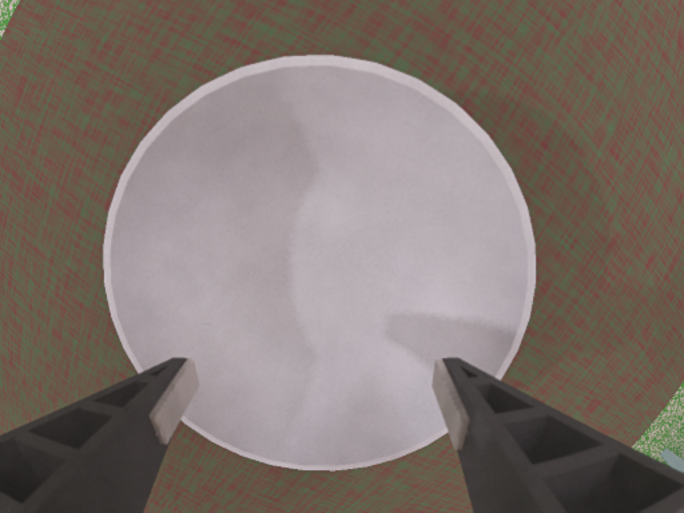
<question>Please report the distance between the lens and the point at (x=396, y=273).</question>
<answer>13.7 centimetres.</answer>
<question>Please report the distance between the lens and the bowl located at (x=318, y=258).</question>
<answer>13.5 centimetres.</answer>
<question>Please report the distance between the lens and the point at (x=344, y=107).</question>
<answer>10.3 centimetres.</answer>
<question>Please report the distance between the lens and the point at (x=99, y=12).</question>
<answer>10.9 centimetres.</answer>
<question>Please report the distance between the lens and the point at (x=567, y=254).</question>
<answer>13.9 centimetres.</answer>
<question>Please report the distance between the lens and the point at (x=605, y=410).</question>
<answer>16.6 centimetres.</answer>
